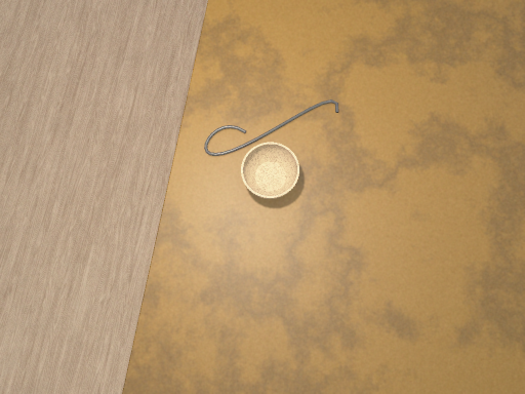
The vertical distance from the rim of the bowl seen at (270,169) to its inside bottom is 0.04 m.
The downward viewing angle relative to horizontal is 75 deg.
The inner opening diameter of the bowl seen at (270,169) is 0.09 m.
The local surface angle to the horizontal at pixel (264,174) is 0 deg.
